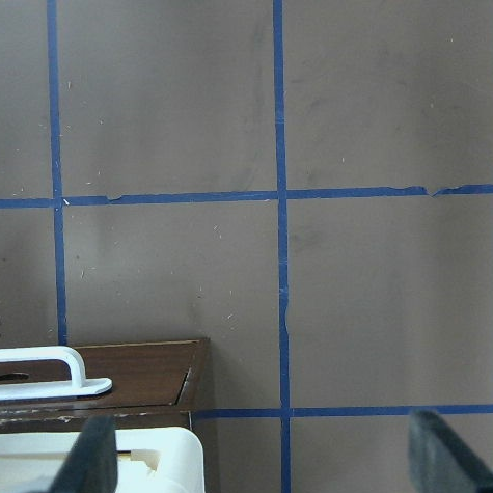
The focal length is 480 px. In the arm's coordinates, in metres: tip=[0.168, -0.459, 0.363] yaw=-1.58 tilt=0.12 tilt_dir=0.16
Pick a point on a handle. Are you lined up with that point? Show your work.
Handle: pixel (81, 386)
Where the gripper would land: (245, 309)
Error right in the image ~ -0.134 m
Error up in the image ~ -0.045 m
Image right, in the arm's axes = (cos(yaw), sin(yaw)) = (cos(-1.58), sin(-1.58)) = (-0.009, -1.000)
Image up, in the arm's axes = (-sin(yaw), cos(yaw)) = (1.000, -0.009)
Move = error right * image right + error up * image up = -0.134 * (-0.009, -1.000) + (-0.045) * (1.000, -0.009) = (-0.044, 0.134) m
Target = tip + move = (0.168, -0.459) + (-0.044, 0.134) = (0.124, -0.325) m
Length of the move = sqrt((-0.044)**2 + 0.134**2) = 0.141 m
Lined up (within 0.02 m)? 0.141 >= 0.02, so no
